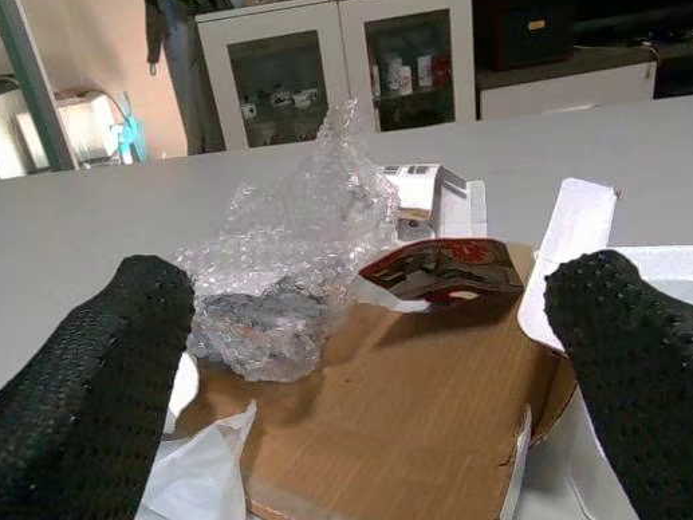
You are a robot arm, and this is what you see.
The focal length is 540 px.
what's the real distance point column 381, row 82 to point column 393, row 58 About 60 mm.
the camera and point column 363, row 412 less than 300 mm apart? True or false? True.
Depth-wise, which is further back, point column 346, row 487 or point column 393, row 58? Point column 393, row 58.
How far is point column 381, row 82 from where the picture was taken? About 1259 mm.
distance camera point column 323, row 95 About 1250 mm.
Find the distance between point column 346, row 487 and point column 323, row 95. About 1142 mm.
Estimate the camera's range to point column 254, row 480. About 217 mm.
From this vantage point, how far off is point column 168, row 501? About 205 mm.
